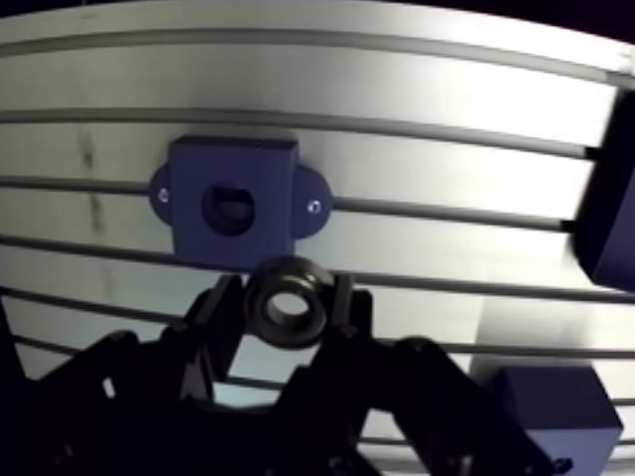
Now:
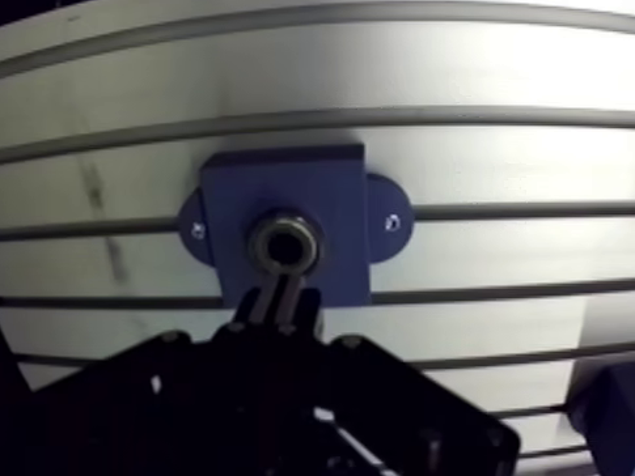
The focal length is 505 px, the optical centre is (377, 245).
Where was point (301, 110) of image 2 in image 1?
[254, 110]
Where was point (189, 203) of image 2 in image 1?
[159, 173]
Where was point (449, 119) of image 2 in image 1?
[371, 130]
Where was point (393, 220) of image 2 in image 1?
[315, 205]
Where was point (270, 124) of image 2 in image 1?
[230, 119]
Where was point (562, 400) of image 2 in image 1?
hidden
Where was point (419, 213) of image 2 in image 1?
[338, 203]
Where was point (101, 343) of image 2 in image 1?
[73, 285]
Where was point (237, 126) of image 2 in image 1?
[205, 117]
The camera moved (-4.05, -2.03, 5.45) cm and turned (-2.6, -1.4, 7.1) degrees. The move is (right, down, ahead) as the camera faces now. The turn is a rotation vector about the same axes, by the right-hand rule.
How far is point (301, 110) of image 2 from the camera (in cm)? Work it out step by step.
Match in image 1: (254, 110)
Lens distortion: too large to triangulate
Estimated depth ~ 22.6 cm
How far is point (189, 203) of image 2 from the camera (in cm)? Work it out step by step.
Match in image 1: (159, 173)
Lens distortion: too large to triangulate
Estimated depth ~ 23.6 cm
